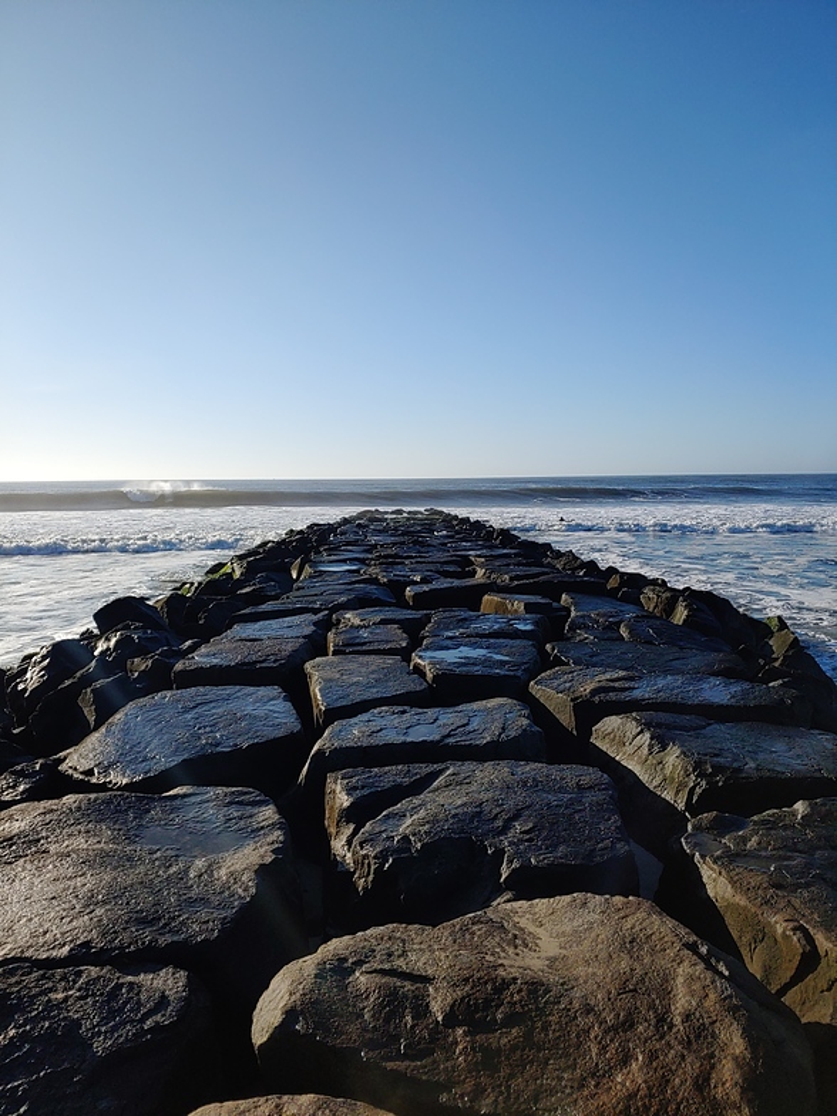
the flat-topped rock at x=474, y=834 range from camera ... 4.19 m
